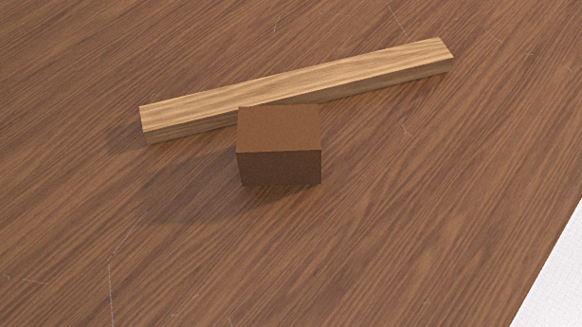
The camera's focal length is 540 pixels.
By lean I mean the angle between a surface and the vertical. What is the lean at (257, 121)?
90 deg
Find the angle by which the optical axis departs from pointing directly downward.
37 deg
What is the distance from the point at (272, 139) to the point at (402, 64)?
12.7 cm
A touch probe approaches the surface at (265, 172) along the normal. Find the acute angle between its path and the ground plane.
0 deg
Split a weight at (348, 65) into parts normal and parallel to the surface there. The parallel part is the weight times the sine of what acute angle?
0 deg
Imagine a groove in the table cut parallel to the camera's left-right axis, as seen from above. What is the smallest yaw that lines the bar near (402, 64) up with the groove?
16 deg
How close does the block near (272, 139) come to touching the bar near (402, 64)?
1.9 cm
